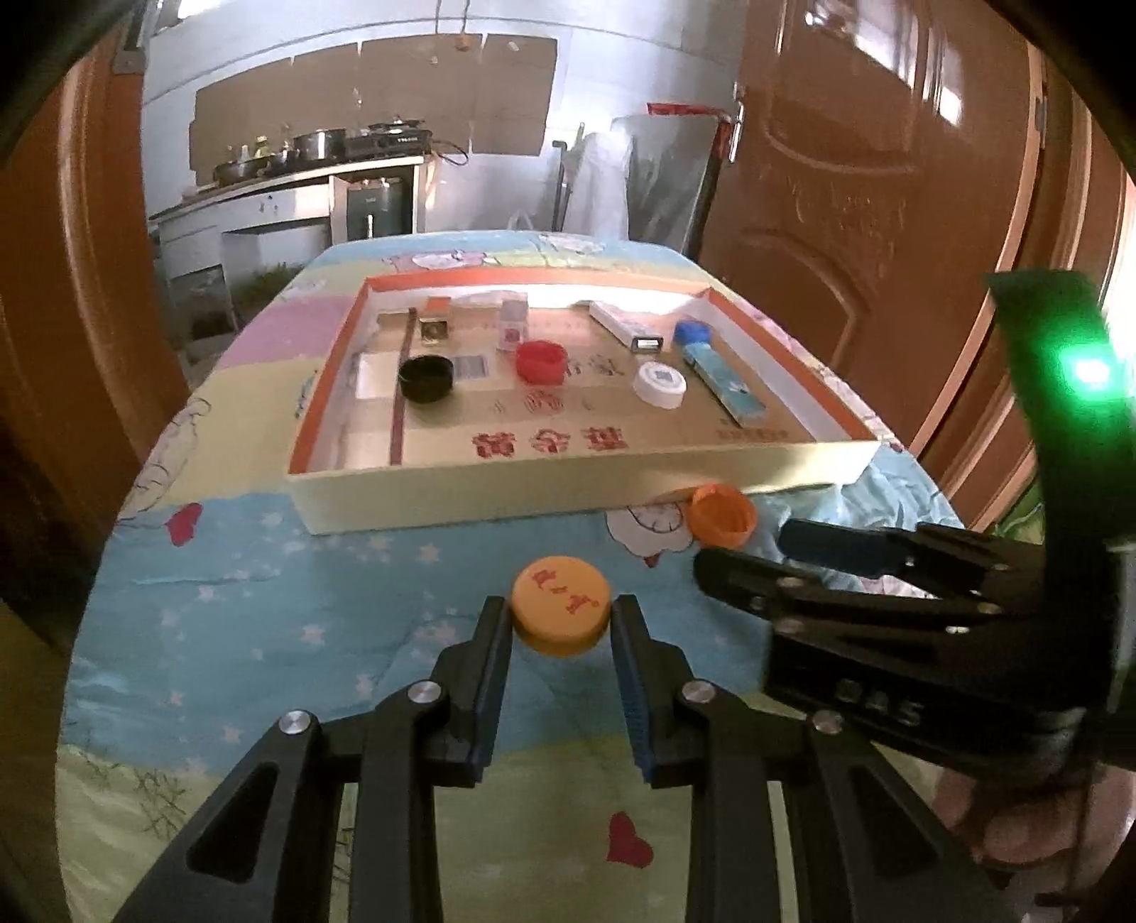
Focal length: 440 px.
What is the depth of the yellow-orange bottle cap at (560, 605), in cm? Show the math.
Actual span ≈ 3.0 cm
Opposite edges: (556, 657), (564, 556)
Span in the image = √((564 − 556)² + (657 − 556)²) = 101 px
Depth = focal length × actual span ÷ span in the image = 440 × 3.0 ÷ 101 = 13.1 cm
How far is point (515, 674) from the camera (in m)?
0.133
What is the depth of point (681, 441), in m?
0.225
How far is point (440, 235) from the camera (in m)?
0.525
